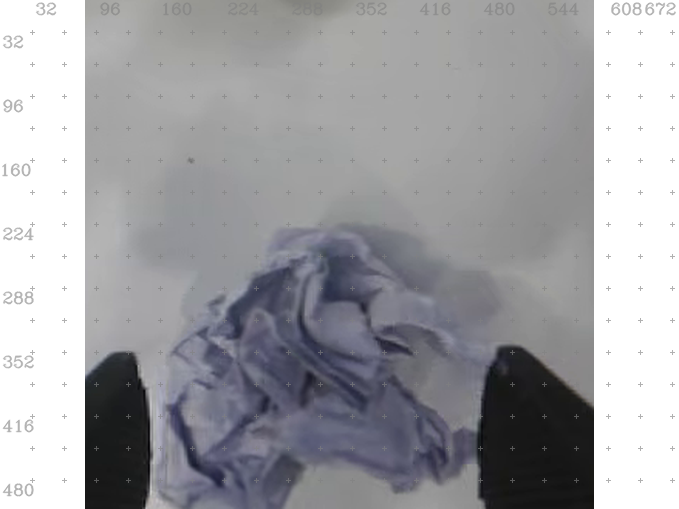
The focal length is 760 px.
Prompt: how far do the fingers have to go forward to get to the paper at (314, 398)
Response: 1.3 centimetres

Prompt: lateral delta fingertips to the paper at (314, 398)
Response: 0.1 centimetres right

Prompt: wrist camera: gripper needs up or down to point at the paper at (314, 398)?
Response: down

